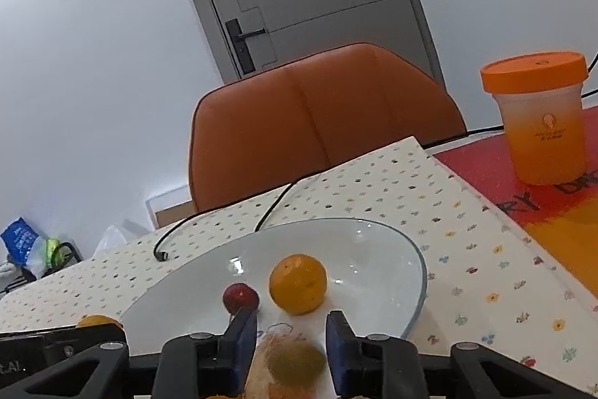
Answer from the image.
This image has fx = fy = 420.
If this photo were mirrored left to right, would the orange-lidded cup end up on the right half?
no
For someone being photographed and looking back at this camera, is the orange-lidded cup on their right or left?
left
